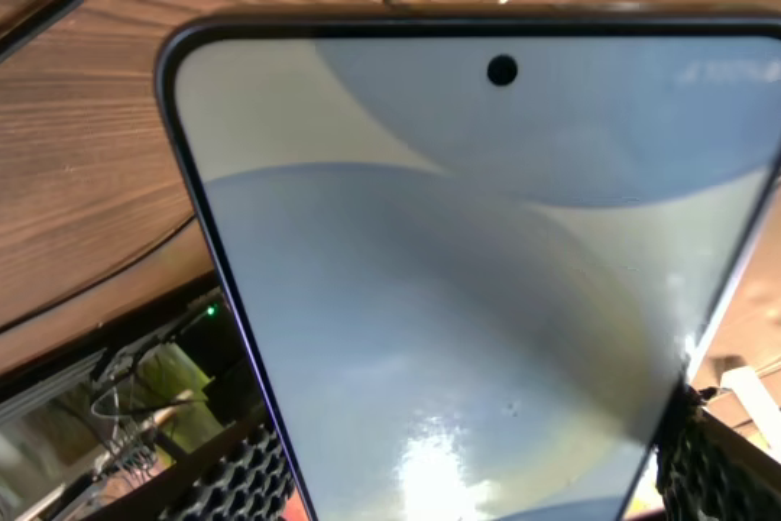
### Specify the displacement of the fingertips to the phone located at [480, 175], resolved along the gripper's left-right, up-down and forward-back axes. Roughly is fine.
right 0.00m; up 0.05m; back 0.01m

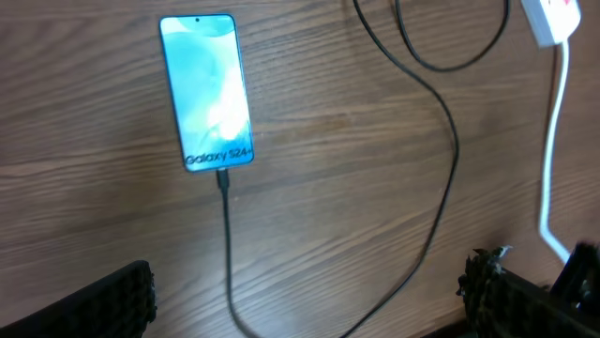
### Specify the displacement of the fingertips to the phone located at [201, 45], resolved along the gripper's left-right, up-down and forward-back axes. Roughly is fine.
left 0.10m; up 0.05m; forward 0.26m

